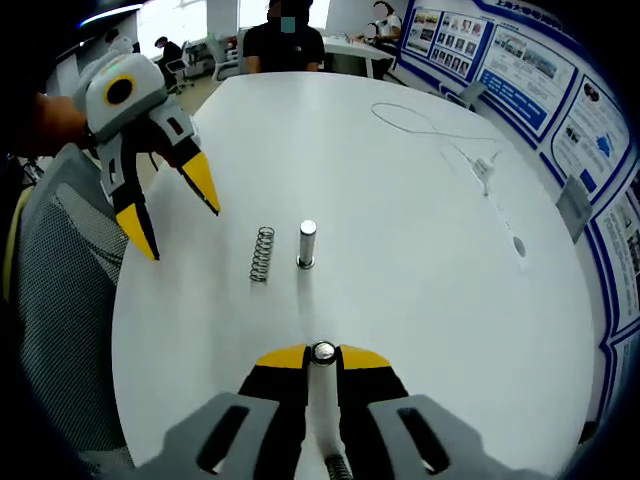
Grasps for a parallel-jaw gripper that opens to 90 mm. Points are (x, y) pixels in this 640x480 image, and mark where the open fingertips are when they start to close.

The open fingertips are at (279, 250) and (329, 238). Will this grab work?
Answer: Yes

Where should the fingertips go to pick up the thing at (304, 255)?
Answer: [[281, 253], [331, 245]]

